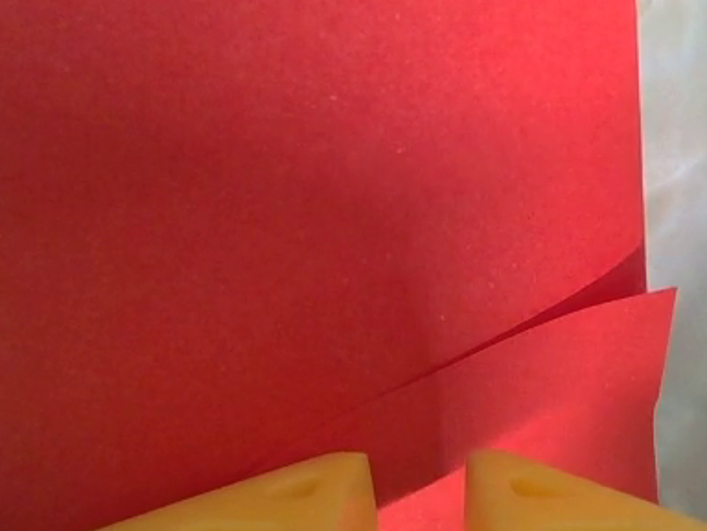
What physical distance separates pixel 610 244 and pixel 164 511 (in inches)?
2.77

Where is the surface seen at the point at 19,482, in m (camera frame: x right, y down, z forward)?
(-0.031, 0.020, 0.072)

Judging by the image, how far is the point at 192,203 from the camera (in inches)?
2.87

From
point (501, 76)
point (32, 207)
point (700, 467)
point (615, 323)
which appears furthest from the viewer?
point (700, 467)

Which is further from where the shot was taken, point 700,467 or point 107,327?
point 700,467

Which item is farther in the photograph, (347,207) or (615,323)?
(615,323)

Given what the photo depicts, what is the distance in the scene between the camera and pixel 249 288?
0.078 metres

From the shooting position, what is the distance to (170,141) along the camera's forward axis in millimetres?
70

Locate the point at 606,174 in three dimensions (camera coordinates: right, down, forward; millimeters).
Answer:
(37, -13, 102)

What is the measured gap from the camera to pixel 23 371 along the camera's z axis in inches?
2.73

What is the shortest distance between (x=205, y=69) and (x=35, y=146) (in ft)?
0.055

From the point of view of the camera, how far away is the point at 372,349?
0.088 m

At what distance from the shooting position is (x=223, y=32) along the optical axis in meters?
0.070

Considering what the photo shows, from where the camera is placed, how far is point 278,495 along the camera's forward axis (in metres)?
0.079

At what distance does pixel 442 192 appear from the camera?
88mm

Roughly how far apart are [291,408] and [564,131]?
51mm

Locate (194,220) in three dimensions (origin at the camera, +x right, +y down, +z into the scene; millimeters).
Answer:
(-16, -5, 73)

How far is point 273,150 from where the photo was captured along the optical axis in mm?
76

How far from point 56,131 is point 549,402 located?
0.077 m

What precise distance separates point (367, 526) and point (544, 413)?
0.031m

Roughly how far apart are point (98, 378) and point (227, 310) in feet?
0.046

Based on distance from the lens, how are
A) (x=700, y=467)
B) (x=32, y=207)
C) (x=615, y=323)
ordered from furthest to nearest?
(x=700, y=467), (x=615, y=323), (x=32, y=207)
